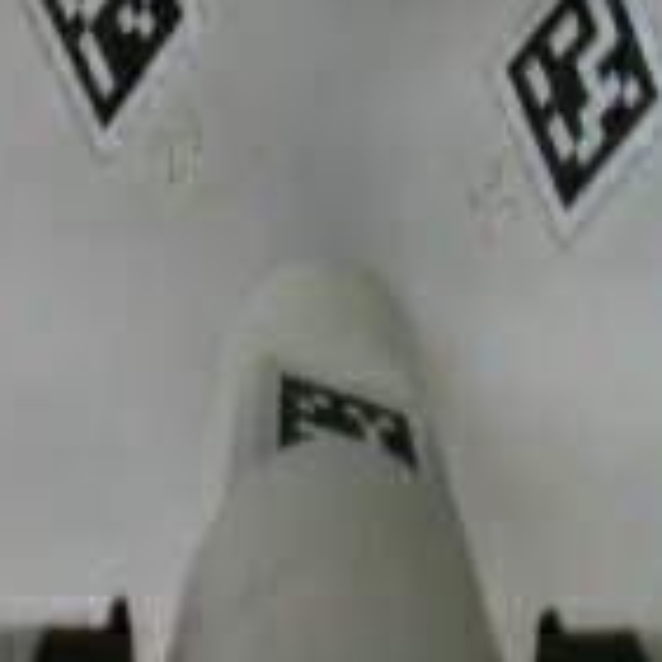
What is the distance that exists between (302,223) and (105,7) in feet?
0.144

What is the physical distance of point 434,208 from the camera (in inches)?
5.72

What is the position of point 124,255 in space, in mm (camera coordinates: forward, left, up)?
(145, 41, 8)

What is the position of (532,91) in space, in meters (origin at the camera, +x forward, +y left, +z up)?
(0.142, -0.038, 0.025)

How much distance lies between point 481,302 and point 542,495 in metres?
0.027

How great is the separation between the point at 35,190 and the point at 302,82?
0.054 metres

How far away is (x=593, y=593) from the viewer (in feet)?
0.526

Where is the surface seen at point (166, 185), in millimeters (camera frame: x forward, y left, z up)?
(143, 32, 16)

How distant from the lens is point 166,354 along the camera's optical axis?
0.488 feet

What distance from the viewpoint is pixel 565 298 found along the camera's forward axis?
0.149 metres

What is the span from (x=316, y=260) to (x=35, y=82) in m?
0.058

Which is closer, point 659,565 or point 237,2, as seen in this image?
point 237,2

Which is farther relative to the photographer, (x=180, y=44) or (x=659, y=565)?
(x=659, y=565)

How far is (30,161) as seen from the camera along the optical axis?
141 millimetres

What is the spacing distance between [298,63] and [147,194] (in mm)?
33

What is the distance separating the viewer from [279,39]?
139mm

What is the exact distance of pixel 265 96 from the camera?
0.141 meters

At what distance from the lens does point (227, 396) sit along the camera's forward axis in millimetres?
145

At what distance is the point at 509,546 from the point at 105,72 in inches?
3.86

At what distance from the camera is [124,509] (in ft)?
0.507
